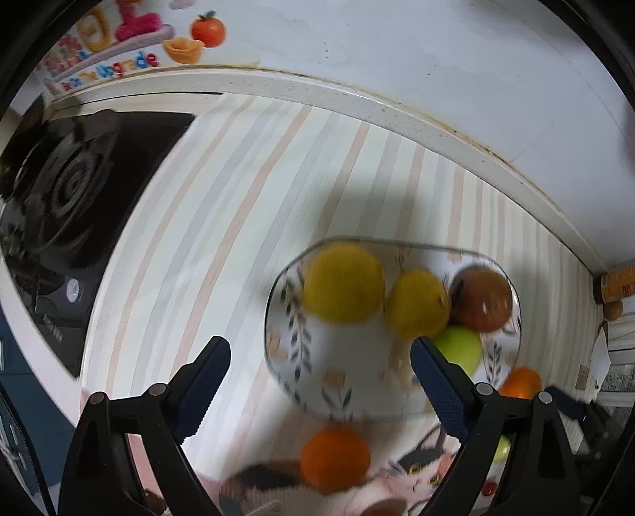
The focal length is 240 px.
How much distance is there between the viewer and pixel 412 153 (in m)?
0.276

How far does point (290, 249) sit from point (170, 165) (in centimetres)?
19.7

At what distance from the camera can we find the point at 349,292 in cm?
16.3

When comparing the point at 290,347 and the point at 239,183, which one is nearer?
the point at 290,347

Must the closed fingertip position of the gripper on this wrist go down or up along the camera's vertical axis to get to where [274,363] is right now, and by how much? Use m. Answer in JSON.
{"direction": "down", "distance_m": 0.040}

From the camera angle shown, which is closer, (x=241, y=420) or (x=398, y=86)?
(x=241, y=420)

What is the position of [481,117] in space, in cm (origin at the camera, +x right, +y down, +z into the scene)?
(19.6, -18.4, 20.2)

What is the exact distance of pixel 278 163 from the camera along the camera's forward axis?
25.5 centimetres

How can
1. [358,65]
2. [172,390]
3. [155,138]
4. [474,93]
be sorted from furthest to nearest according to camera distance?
1. [155,138]
2. [358,65]
3. [474,93]
4. [172,390]

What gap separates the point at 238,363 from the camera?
0.678 feet

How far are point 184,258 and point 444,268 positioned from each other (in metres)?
0.267

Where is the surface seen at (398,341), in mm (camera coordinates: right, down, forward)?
(75, 68, 215)

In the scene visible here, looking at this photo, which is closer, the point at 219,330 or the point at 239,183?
the point at 219,330

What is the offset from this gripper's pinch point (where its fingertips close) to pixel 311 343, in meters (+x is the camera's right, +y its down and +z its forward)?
(-0.007, 0.030, 0.078)

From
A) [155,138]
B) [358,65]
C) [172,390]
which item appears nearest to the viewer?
[172,390]

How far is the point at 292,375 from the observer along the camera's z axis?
18.8 centimetres

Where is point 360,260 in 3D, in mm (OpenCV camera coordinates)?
(29, -7, 168)

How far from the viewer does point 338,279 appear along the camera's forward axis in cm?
16.4

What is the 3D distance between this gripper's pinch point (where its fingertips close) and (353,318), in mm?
49

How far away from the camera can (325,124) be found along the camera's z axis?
0.275 meters

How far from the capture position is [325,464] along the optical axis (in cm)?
14.8

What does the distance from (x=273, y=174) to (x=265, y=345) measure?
180mm

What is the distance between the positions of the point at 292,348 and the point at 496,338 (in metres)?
0.228

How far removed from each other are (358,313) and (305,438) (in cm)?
14.0

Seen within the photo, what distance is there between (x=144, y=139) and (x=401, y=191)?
0.367 meters

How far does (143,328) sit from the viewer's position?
203mm

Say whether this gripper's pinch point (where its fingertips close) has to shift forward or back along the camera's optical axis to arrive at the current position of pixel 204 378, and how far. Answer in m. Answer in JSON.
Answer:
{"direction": "back", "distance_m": 0.048}
